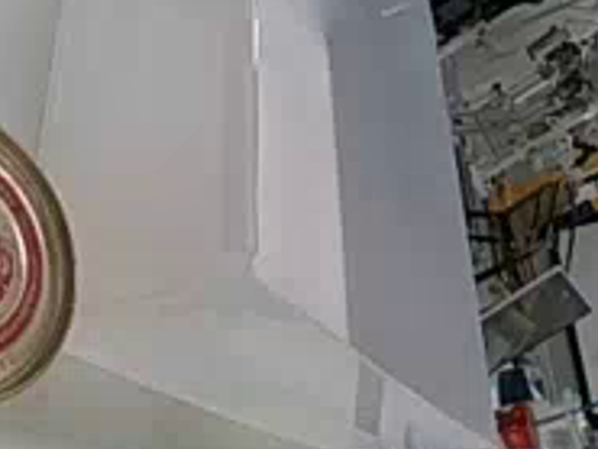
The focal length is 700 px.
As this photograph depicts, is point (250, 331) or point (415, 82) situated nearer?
point (250, 331)

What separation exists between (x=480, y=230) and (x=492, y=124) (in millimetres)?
696

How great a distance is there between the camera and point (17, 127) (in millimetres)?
240

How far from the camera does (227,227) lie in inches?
7.14

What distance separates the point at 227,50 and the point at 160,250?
0.210 feet

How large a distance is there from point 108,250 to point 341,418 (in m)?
0.157

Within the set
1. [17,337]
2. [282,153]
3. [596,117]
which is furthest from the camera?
[596,117]

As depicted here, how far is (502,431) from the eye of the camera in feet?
3.646

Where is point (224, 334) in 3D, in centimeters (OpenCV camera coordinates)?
(-2.2, 3.3, 21.0)

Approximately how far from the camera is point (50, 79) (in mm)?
262

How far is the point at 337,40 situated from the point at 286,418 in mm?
339

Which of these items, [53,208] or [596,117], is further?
[596,117]

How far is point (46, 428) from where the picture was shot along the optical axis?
0.714 feet

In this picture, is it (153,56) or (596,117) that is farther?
(596,117)

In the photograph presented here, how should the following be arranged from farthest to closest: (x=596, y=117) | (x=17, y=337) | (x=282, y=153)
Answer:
(x=596, y=117) > (x=282, y=153) > (x=17, y=337)

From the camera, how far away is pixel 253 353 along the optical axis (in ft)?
0.737

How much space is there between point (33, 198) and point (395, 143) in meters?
0.340

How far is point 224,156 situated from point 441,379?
27.2cm

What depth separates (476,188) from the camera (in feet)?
16.943

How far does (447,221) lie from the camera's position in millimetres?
458

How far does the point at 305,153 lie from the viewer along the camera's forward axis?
18.56 inches

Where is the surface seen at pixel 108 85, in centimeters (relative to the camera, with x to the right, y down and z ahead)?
(-6.5, -4.7, 23.8)

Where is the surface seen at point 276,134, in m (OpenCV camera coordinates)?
(-0.014, -0.056, 0.436)
